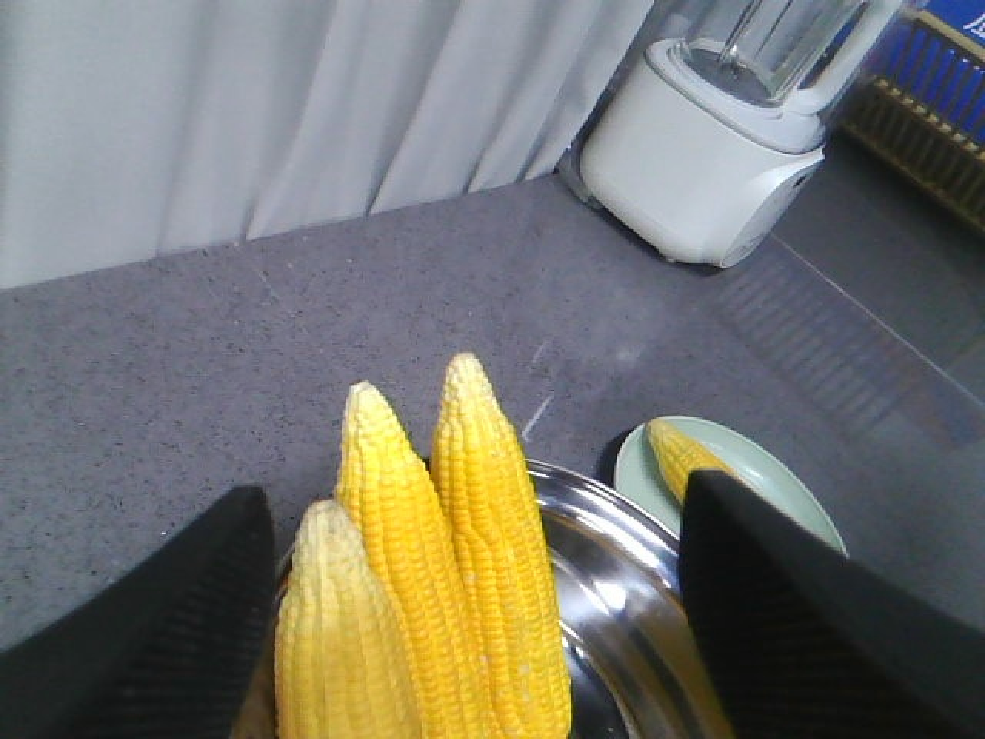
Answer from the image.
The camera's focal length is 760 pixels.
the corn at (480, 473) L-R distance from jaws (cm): right 0.5
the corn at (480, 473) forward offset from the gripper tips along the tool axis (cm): 17.6
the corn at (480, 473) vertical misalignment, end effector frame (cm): down 9.9
